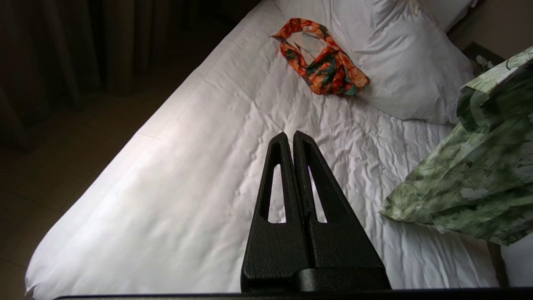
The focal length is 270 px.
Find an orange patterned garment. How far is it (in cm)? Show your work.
Location: (324, 66)
Endpoints: (300, 76), (338, 44)
Size in the image = sqrt((338 - 300)**2 + (76 - 44)**2) = 50 px
Actual size ~ 20.2 cm
Depth = focal length * actual size / size in the image = 270 * 20.2 / 50 = 109.1 cm
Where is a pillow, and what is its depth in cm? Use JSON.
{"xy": [399, 54], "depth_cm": 106.4}
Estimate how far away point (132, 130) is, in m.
1.30
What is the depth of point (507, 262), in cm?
127.1
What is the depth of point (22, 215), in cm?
95.9
